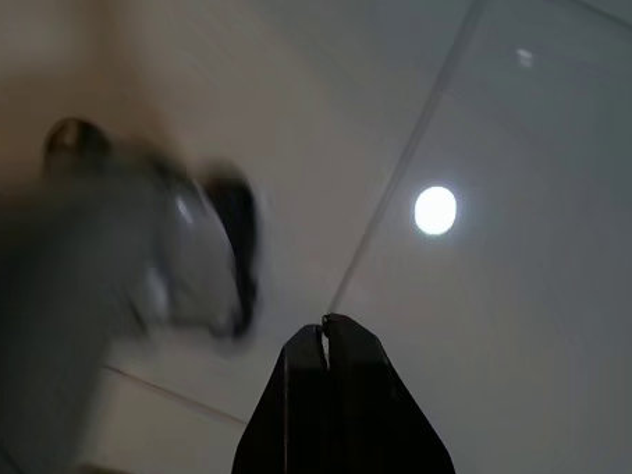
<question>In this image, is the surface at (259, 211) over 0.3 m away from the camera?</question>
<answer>Yes</answer>
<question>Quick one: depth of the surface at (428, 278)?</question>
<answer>The depth is 0.630 m.</answer>
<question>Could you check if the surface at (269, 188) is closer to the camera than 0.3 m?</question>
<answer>No</answer>
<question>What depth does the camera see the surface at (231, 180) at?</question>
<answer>It's about 0.599 m away.</answer>
